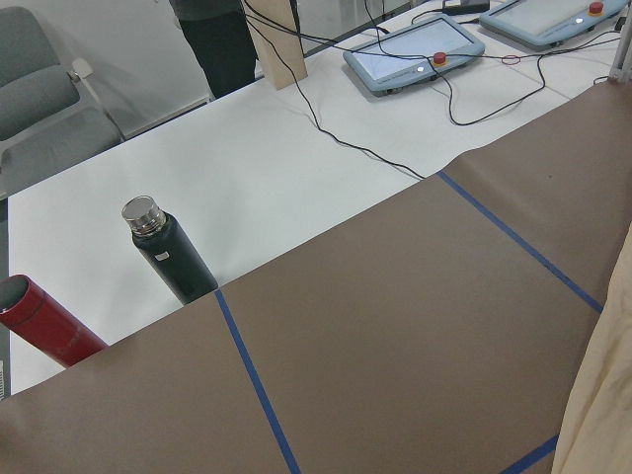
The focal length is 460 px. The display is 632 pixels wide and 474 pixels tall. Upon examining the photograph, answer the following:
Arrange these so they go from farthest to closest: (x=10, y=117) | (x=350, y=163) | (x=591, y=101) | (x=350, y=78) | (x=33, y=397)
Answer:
(x=10, y=117), (x=350, y=78), (x=350, y=163), (x=591, y=101), (x=33, y=397)

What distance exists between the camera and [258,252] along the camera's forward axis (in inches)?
33.77

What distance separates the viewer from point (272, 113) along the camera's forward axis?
114.5 cm

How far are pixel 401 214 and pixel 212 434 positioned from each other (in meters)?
0.404

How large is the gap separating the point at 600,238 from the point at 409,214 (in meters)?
0.257

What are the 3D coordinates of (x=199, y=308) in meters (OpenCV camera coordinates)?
(-0.170, 0.101, 0.672)

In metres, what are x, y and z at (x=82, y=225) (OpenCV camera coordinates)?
(-0.517, -0.031, 1.015)

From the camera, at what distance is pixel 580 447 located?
1.494 feet

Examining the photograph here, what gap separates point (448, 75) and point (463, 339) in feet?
2.463

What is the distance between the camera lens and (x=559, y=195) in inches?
26.33

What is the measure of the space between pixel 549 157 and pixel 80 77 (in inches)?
73.12

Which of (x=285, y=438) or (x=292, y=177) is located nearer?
(x=285, y=438)

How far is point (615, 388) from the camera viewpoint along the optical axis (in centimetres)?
48.2

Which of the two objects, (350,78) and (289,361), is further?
(350,78)

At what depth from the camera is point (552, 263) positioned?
1.971 feet

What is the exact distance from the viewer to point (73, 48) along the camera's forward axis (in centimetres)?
200.7

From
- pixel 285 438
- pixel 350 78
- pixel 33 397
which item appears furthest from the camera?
pixel 350 78

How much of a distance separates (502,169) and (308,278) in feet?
1.155

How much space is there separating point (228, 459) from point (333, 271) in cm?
27.9

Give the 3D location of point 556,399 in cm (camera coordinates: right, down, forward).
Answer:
(26.0, 17.3, 49.6)

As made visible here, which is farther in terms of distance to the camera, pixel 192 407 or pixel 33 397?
pixel 33 397

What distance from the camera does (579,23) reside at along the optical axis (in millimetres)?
1066

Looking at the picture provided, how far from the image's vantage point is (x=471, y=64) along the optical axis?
1.103 metres
